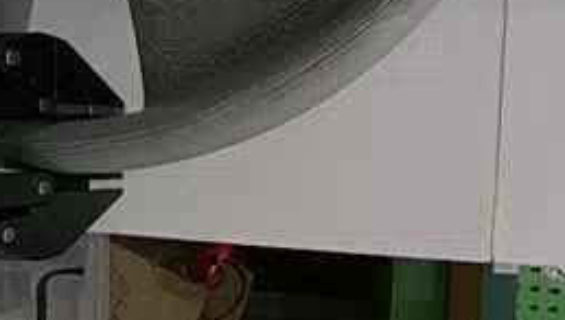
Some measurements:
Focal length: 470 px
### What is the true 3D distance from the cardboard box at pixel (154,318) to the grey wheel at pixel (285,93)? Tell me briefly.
Just about 28.3 inches.

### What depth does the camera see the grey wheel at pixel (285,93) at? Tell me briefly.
4.6 inches.

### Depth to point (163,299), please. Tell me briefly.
It's roughly 29.7 inches from the lens.

